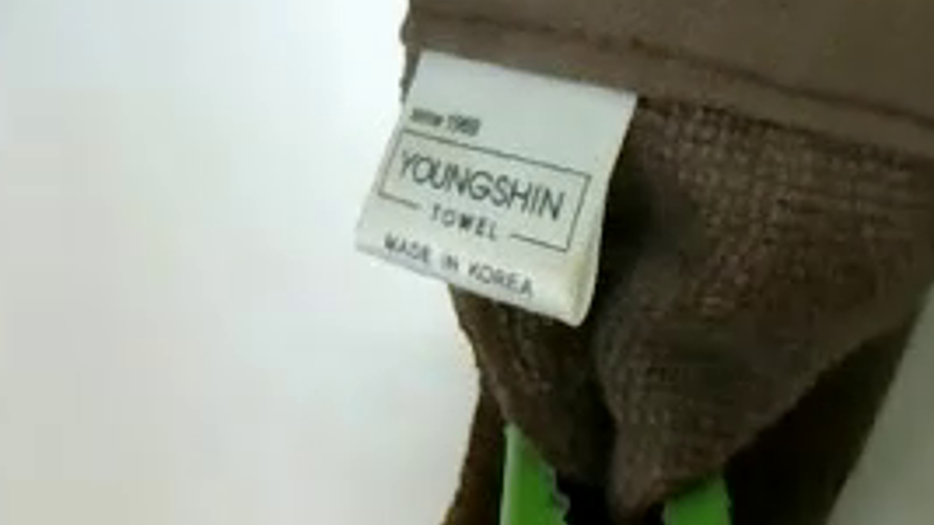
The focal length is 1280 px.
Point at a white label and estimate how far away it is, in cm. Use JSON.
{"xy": [484, 201], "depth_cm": 11.8}
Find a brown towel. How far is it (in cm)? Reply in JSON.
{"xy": [851, 89], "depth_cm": 11.0}
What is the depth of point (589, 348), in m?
0.12
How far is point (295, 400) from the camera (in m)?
0.20
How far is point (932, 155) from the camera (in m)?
0.11
